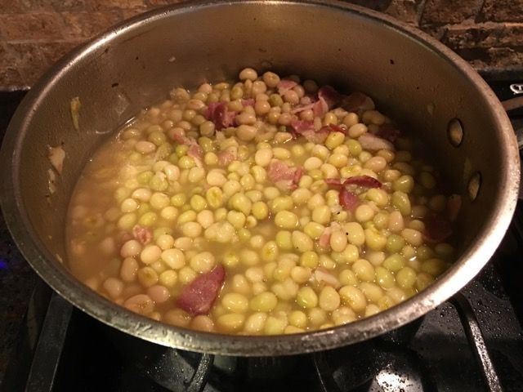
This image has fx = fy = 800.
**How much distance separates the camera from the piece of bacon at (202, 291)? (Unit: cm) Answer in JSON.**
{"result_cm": 40.6}

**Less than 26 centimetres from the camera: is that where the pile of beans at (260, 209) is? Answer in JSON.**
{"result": false}

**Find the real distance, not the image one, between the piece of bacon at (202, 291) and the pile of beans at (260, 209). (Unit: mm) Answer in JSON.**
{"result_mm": 61}

